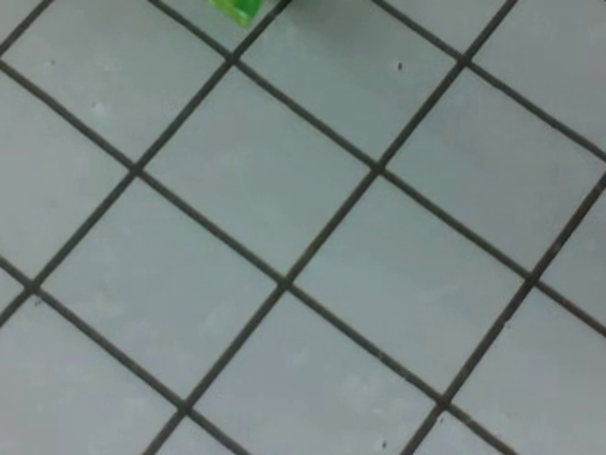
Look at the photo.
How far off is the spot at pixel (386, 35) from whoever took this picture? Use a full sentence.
The spot at pixel (386, 35) has a depth from the camera of 29.0 centimeters.
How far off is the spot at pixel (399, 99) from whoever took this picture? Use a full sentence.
The spot at pixel (399, 99) has a depth from the camera of 28.5 centimeters.
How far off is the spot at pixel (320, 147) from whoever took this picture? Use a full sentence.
The spot at pixel (320, 147) has a depth from the camera of 27.9 centimeters.
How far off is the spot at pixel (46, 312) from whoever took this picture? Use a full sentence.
The spot at pixel (46, 312) has a depth from the camera of 25.9 centimeters.
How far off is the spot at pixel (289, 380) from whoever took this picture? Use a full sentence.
The spot at pixel (289, 380) has a depth from the camera of 26.0 centimeters.
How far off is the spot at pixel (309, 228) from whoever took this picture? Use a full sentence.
The spot at pixel (309, 228) has a depth from the camera of 27.2 centimeters.
